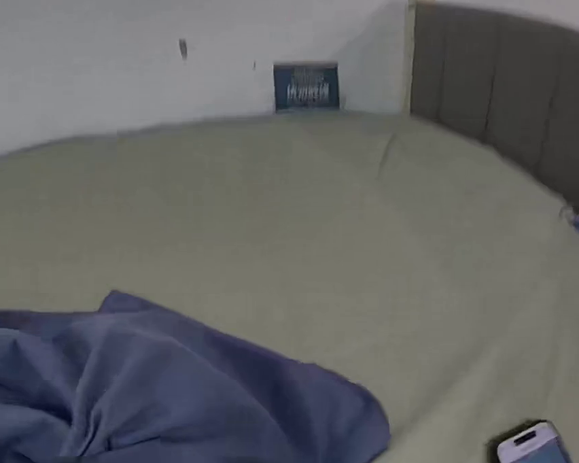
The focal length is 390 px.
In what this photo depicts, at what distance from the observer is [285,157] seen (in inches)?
27.02

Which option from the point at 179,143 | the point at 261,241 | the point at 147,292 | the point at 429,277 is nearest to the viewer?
the point at 147,292

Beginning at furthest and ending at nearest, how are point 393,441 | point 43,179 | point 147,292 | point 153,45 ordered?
point 153,45
point 43,179
point 147,292
point 393,441

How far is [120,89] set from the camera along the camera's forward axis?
2.913ft

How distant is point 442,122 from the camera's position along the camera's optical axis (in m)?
0.89

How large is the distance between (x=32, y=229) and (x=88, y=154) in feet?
1.06

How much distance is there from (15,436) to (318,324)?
25.9 centimetres

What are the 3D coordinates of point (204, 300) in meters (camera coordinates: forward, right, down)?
(0.357, -0.080, 0.065)

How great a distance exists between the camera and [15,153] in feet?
2.56

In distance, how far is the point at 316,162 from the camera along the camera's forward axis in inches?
26.16

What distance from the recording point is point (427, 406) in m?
0.27

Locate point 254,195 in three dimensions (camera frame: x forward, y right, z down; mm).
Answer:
(551, -48, -51)

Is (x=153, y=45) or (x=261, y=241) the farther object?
(x=153, y=45)

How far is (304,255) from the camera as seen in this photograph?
427 mm

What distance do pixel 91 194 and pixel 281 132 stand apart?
425 millimetres

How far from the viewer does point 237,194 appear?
21.73 inches

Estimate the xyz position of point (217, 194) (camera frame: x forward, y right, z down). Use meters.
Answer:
(0.549, -0.102, -0.053)

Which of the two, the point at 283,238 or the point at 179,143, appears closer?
the point at 283,238

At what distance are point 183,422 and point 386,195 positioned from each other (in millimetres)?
464

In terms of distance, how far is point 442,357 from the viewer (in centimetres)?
31.4

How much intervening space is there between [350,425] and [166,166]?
536mm

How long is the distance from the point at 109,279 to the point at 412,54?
95.7 cm

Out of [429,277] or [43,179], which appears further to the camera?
[43,179]
